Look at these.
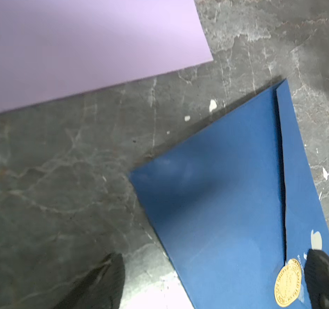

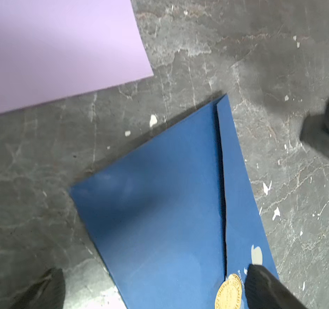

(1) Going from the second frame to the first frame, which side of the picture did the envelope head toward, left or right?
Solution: Right.
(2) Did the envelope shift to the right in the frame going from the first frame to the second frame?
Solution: No.
